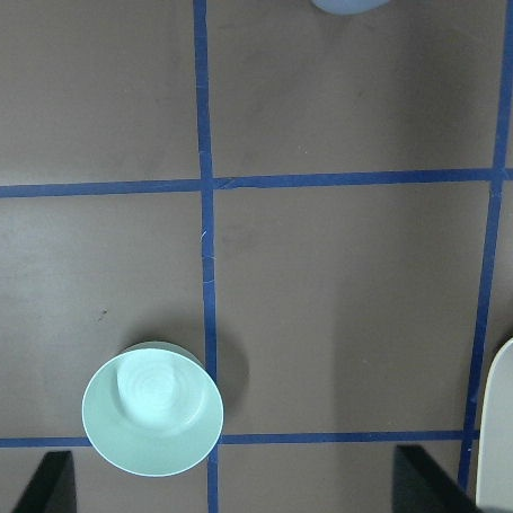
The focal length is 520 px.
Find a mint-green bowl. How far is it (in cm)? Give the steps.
Position in the image: (152, 412)
Edges: (118, 355), (186, 469)
Size in pixels = √((186 − 118)² + (469 − 355)²) = 133 px
True size ≈ 11.4 cm
Distance from the camera = focal length × true size ÷ size in pixels = 520 × 11.4 ÷ 133 = 44.6 cm
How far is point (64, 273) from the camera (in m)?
0.453
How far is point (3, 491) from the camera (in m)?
0.507
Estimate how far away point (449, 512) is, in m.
0.113
